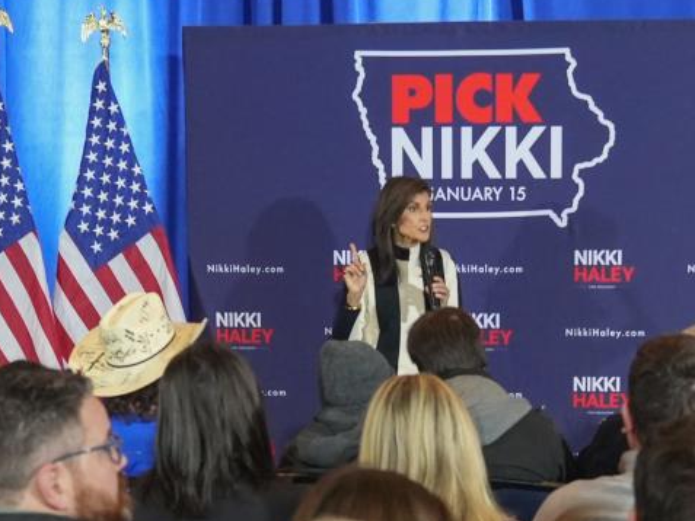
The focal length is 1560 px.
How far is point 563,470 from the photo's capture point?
4442 mm

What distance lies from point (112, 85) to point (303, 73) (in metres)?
1.23

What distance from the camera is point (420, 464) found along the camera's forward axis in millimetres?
3195

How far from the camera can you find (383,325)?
20.3ft

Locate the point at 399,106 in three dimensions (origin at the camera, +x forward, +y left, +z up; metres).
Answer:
(6.64, -0.22, 0.65)

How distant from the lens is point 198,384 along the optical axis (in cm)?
346

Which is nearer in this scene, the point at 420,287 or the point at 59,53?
the point at 420,287

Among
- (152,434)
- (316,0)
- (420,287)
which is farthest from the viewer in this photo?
(316,0)

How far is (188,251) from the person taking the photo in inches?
268

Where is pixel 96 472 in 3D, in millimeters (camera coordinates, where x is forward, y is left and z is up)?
(2520, 408, -345)

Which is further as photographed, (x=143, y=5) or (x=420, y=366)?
(x=143, y=5)

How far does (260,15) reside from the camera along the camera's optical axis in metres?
7.34

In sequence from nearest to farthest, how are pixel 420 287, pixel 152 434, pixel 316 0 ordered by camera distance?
pixel 152 434, pixel 420 287, pixel 316 0

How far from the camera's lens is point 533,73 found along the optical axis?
6586 mm

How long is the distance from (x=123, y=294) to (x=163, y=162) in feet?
2.95

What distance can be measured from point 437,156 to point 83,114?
1.99m

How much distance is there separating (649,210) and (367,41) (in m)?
1.38

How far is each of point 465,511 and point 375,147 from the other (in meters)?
3.62

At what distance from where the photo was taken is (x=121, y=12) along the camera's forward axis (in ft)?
24.8

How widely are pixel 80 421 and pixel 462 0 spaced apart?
5.13m

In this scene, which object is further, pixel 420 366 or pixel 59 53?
pixel 59 53

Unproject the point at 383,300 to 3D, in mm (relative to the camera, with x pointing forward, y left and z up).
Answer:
(6174, -144, -159)

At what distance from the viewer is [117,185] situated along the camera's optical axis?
6.94 meters
